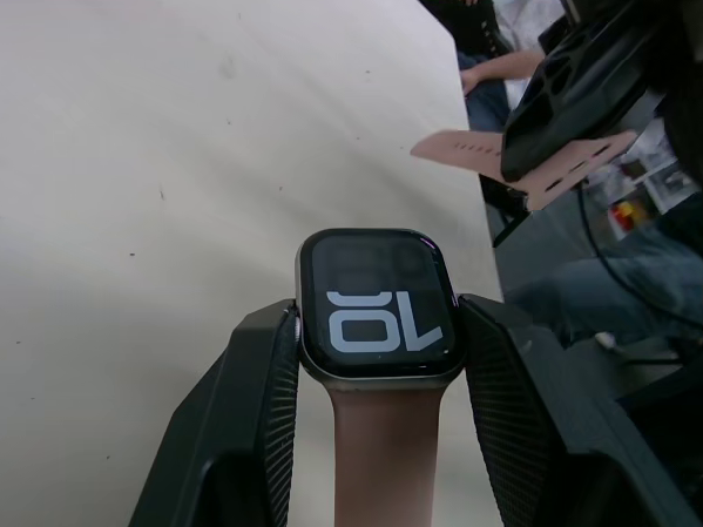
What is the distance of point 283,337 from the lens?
0.272 feet

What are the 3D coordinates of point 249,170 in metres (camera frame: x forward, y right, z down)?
(0.196, -0.044, -0.039)

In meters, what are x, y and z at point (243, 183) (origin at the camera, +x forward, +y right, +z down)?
(0.189, -0.044, -0.033)

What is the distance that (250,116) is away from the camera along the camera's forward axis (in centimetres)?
21.7

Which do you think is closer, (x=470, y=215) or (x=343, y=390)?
(x=343, y=390)

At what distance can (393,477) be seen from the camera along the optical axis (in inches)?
3.51

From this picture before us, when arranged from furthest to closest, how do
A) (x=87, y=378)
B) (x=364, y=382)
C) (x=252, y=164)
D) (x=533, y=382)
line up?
(x=252, y=164)
(x=87, y=378)
(x=364, y=382)
(x=533, y=382)

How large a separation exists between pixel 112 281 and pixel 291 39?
0.21 m

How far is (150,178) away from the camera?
0.16 meters

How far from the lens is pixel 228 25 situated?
247 mm

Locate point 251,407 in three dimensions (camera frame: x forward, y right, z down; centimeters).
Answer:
(6.3, -1.4, 2.0)

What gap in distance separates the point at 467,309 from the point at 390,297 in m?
0.02

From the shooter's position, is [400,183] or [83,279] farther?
[400,183]

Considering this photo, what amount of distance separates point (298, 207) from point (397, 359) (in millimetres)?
128

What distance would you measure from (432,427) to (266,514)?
39 millimetres

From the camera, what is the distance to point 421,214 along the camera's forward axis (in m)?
0.27

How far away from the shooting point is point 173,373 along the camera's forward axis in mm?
129

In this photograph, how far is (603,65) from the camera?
0.407 feet

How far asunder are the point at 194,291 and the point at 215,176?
55mm

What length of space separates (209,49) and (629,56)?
183mm

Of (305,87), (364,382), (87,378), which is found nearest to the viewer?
(364,382)

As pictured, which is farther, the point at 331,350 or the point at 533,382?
the point at 331,350

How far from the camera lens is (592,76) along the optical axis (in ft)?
0.40
